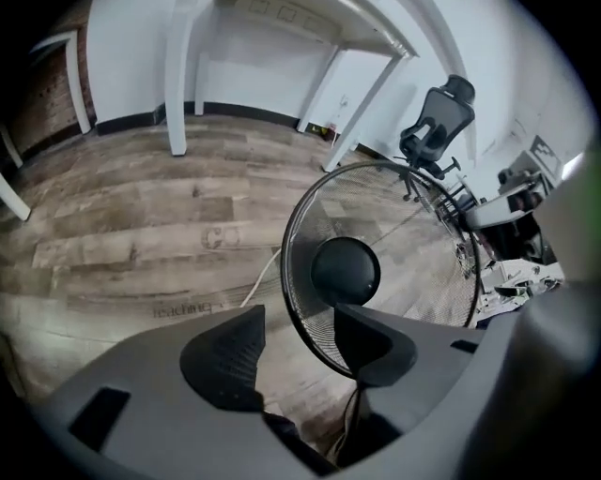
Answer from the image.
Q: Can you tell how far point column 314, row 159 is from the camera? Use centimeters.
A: 79.4 cm
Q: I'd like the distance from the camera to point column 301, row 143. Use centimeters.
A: 85.4 cm
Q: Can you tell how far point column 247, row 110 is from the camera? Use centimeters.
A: 73.1 cm
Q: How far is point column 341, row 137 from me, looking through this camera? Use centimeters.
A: 60.8 cm
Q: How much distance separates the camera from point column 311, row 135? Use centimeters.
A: 101.2 cm
